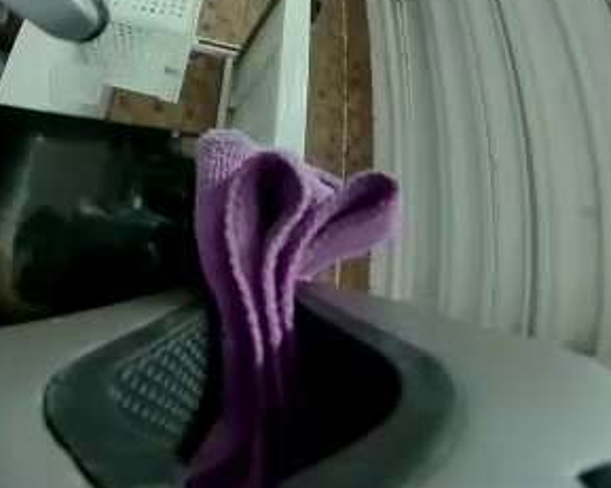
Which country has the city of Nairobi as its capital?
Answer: Kenya
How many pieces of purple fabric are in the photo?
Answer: One
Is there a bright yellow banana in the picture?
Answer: No
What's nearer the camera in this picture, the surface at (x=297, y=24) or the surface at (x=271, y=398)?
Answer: the surface at (x=271, y=398)
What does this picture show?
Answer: A folded purple cloth stands upright in the dark opening of a grey gripper, with a white perforated basket, a glossy black surface and pale vertical folds behind it.
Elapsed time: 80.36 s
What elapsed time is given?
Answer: 80.36 s
